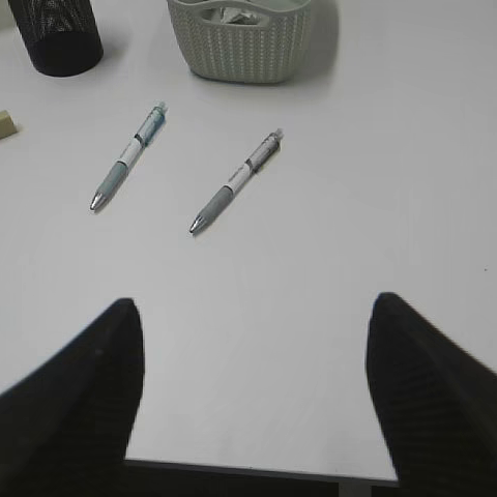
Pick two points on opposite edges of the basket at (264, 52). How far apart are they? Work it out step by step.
Real size ~ 13.1 cm
Edges: (178, 41), (308, 41)
Apparent size = 308 - 178 = 130 px
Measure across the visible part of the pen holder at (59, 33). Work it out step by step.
Real size ~ 7.3 cm
Edges: (25, 42), (95, 22)
Apparent size = sqrt((95 - 25)**2 + (42 - 22)**2) = 73 px
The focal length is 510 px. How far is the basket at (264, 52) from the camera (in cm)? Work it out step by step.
Distance from the camera = focal length * real size / apparent size = 510 * 13.1 / 130 = 51.4 cm
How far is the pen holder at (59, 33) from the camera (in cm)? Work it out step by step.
Distance from the camera = focal length * real size / apparent size = 510 * 7.3 / 73 = 51.0 cm
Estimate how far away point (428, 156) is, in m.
0.475
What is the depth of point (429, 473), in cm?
8.7
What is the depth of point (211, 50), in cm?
50.8
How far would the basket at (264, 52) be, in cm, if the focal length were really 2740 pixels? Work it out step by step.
Distance from the camera = focal length * real size / apparent size = 2740 * 13.1 / 130 = 276.1 cm
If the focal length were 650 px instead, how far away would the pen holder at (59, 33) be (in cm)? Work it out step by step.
Distance from the camera = focal length * real size / apparent size = 650 * 7.3 / 73 = 65.0 cm
